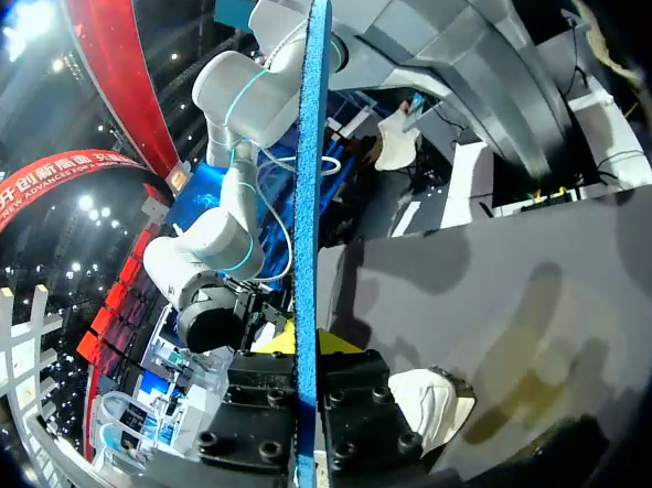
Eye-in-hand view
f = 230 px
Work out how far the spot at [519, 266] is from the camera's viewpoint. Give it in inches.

10.1

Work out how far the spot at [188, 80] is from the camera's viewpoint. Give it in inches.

168.7

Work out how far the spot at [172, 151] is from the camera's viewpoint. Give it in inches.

197.9

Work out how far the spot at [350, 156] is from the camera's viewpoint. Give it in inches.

129.1

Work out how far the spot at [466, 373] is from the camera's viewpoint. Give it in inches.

9.6

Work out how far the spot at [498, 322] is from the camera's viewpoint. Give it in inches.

9.7

